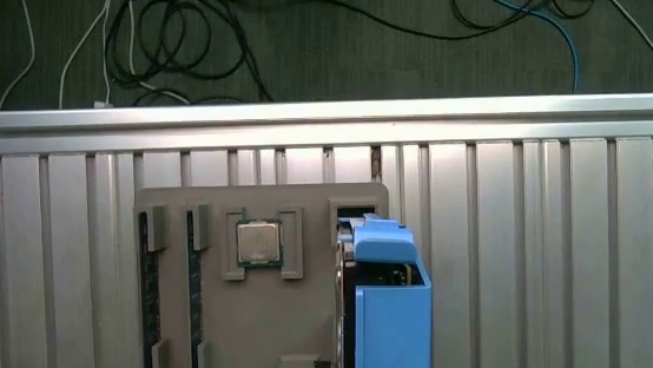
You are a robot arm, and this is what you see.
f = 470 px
[INFO] the small square chip_width (cm): 3.5
[INFO] depth of the small square chip (cm): 37.2
[INFO] the grey holder block located at x=290, y=214 range from camera (cm): 37.6
